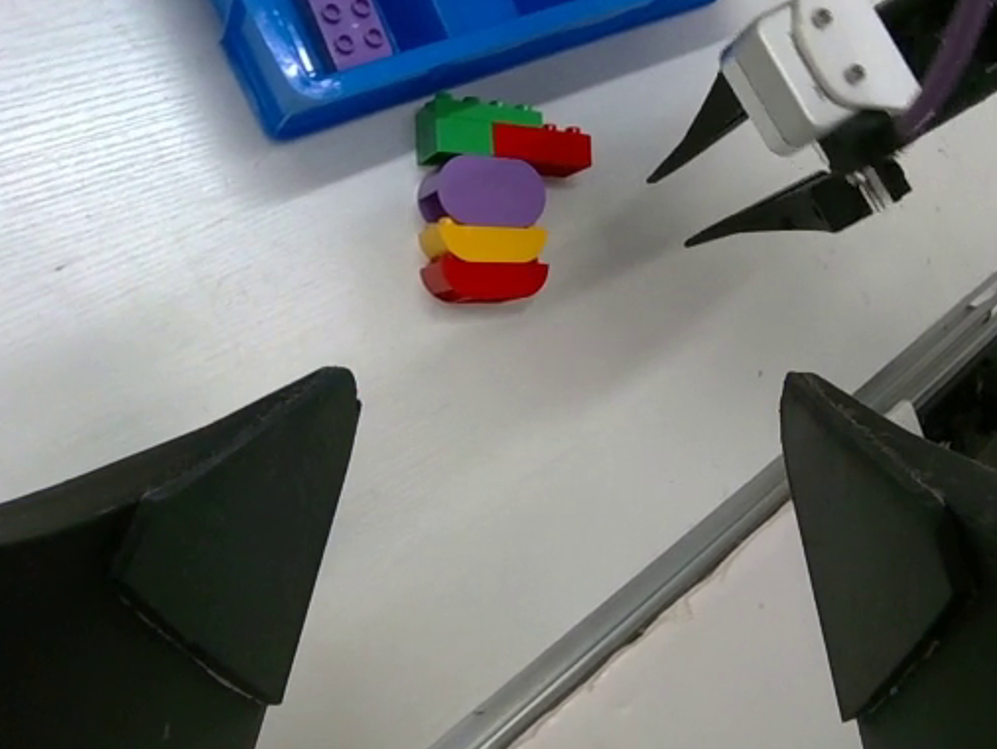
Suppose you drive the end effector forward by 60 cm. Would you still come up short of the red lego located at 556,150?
no
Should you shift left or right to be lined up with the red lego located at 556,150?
The red lego located at 556,150? left.
